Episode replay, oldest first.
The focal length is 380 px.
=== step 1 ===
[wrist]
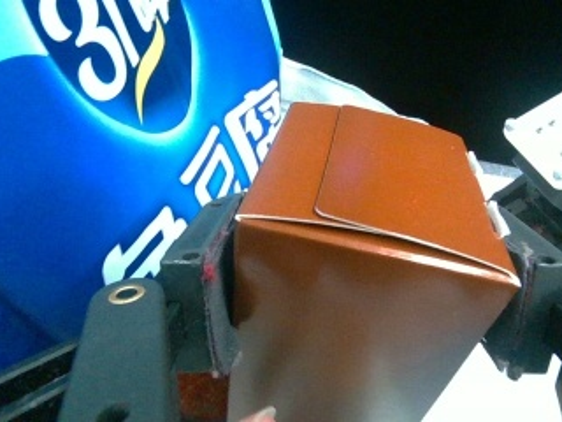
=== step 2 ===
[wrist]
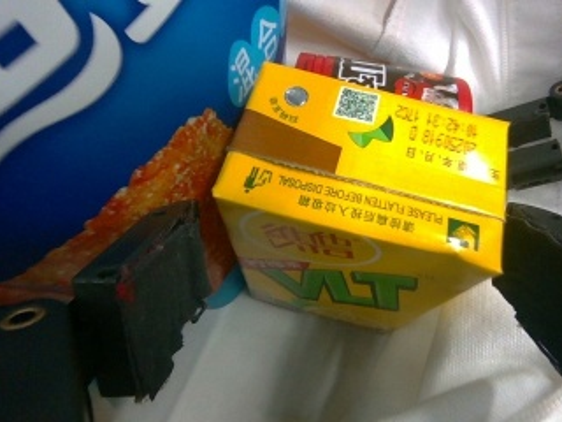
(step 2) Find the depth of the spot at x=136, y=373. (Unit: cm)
6.7 cm
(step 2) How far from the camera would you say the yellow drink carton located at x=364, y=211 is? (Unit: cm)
8.1 cm
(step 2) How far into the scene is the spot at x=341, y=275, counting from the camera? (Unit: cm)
11.0 cm
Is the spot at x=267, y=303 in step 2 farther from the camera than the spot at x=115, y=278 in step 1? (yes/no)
yes
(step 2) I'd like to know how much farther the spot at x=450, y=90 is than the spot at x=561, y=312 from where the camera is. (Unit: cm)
8.0 cm
